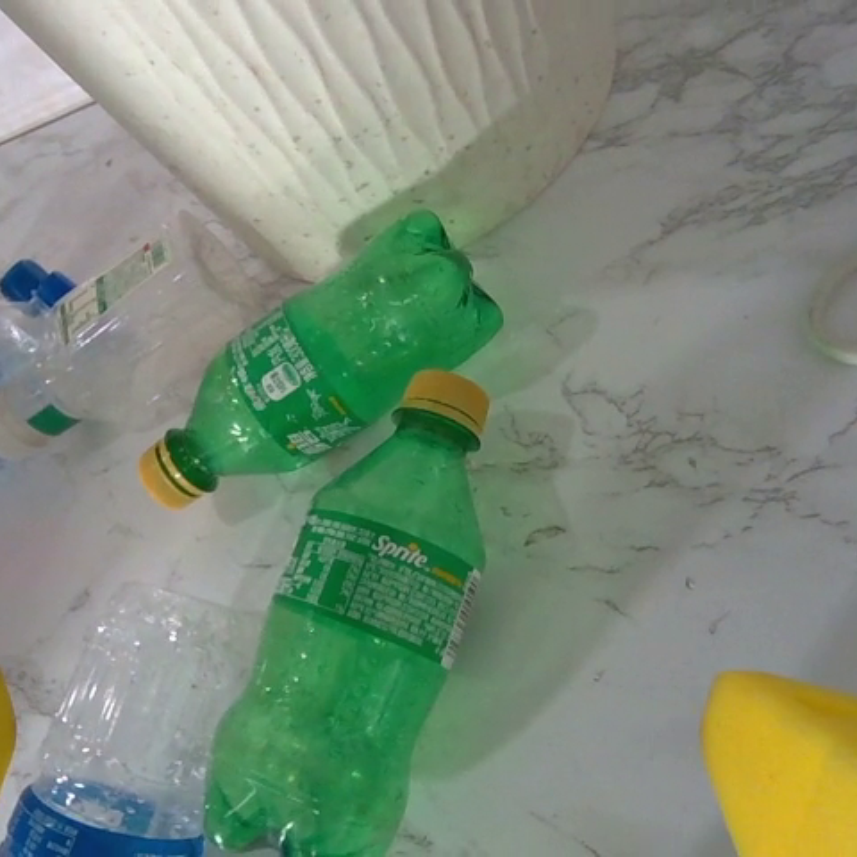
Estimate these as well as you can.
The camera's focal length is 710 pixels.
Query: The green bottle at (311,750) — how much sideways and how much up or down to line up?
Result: 1.3 cm left, then 9.4 cm down
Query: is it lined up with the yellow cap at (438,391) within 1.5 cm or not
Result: No
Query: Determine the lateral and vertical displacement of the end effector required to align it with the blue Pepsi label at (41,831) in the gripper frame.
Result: 9.5 cm left, then 12.4 cm down
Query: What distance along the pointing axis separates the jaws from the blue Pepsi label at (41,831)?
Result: 7.0 cm
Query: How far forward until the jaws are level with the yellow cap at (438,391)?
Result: 15.4 cm
